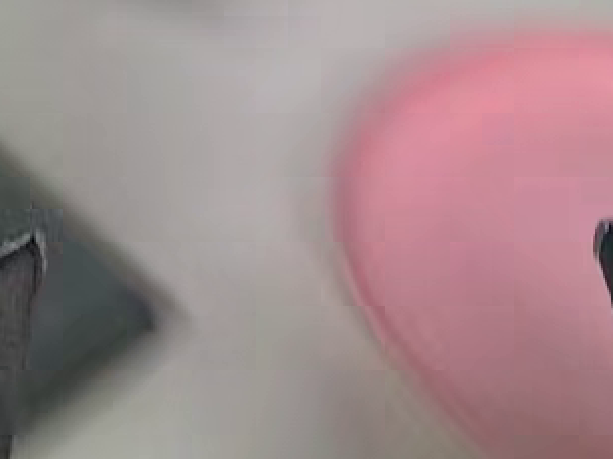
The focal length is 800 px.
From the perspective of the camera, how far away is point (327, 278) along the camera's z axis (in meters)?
0.265

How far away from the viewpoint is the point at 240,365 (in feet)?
0.796

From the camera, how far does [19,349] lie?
0.090 m

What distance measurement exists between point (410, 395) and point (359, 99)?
0.132 meters

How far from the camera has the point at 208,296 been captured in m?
0.257

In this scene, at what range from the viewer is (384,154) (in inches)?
11.33

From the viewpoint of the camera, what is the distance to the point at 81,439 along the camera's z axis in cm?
22.4

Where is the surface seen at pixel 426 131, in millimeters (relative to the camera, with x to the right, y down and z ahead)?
(44, -37, 300)

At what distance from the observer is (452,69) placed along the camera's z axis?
31.3 centimetres

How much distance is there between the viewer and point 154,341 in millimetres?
246

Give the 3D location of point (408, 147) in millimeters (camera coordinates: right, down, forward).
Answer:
(37, -30, 294)

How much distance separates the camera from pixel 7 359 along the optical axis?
0.086 metres

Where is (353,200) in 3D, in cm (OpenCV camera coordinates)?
(1.6, -1.0, 27.2)

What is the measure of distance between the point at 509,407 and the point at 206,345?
9.0cm

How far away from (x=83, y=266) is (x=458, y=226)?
12.7 cm

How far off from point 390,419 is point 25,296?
15.9 centimetres
